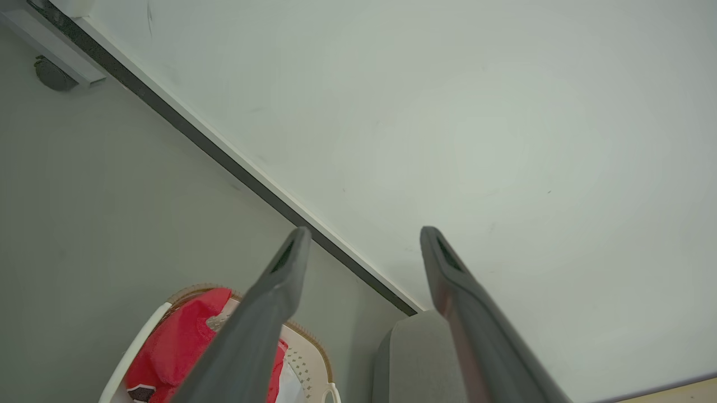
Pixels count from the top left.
Query: If I'm looking through this camera, how far away is pixel x=658, y=238? (Unit: centimetres) Just the number.
Result: 71.8
Query: how far apart pixel x=599, y=146 and pixel x=494, y=144
(Unit: centimetres) Just the number.
Result: 23.4
Query: Is pixel x=501, y=191 nearer the camera than pixel x=569, y=46, or is it the reverse?
Result: pixel x=569, y=46
Query: Is pixel x=494, y=144 nearer to the point the photo was taken from than pixel x=471, y=301?
Result: No
Query: Could you estimate how far pixel x=599, y=146 is from the camera? (Unit: centimetres) Just the number.
Result: 59.6
Query: What's the range from the camera to pixel x=397, y=361? (Unit: centimetres) Just the number.
Result: 64.1
Query: Determine the distance from pixel x=569, y=46 to pixel x=501, y=191. (Unit: centimetres) Just the number.
Result: 32.7
